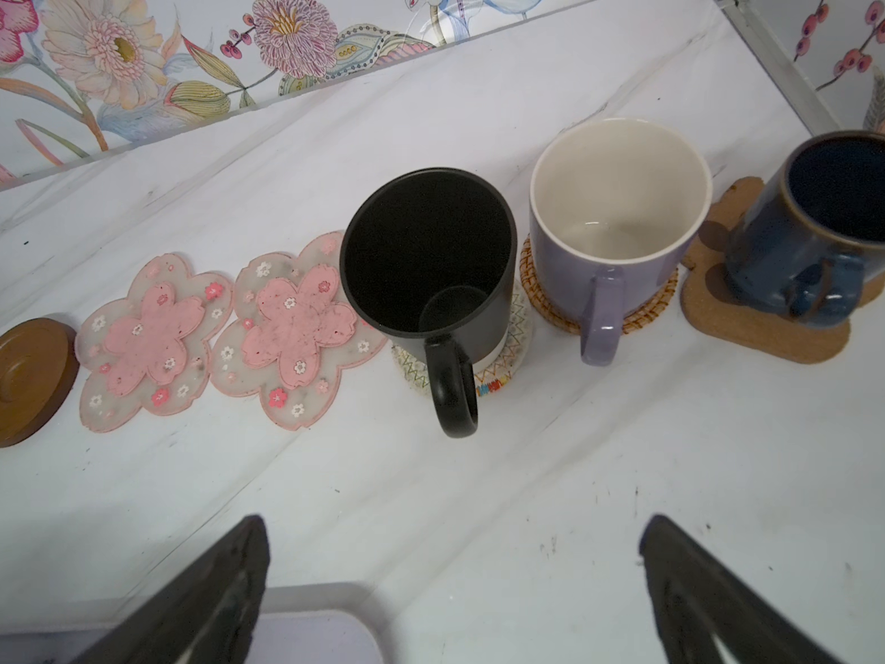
TCP vertical move in camera frame for the small dark navy mug at (858, 199): Up
sideways alignment to the rattan coaster at (549, 312): Right 7.3 centimetres
end effector to the lavender mug at (621, 189) axial: 19.0 centimetres
fingertips to the brown paw-shaped coaster at (719, 317): 23.5 centimetres
the lavender mug at (621, 189) left or right of hand: Right
required lateral move for the small dark navy mug at (858, 199): Right
TCP to the rattan coaster at (549, 312) along tool axis: 18.0 centimetres
